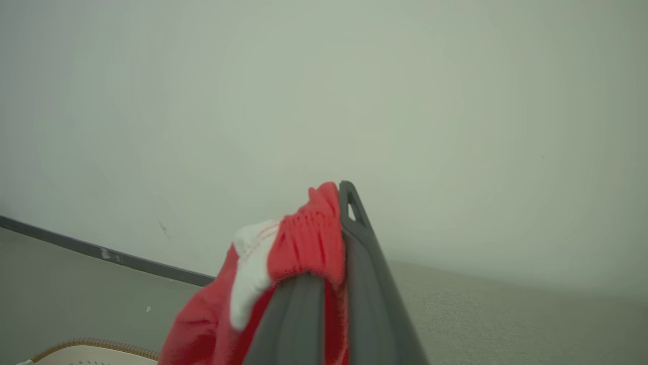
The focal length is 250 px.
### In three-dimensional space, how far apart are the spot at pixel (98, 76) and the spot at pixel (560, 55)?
91.8 centimeters

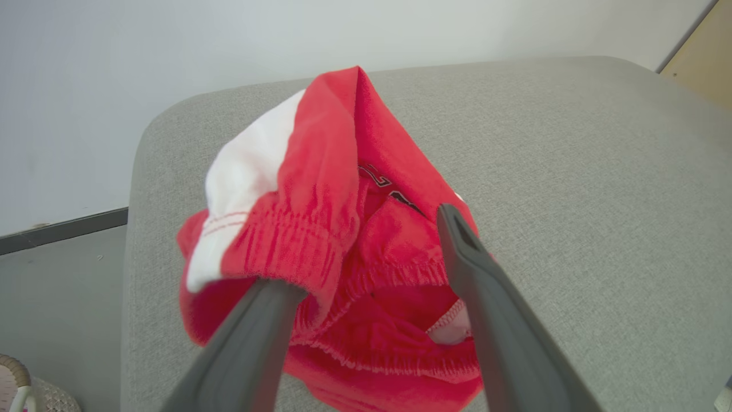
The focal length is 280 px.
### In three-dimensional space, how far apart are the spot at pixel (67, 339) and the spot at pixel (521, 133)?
70.4 centimeters

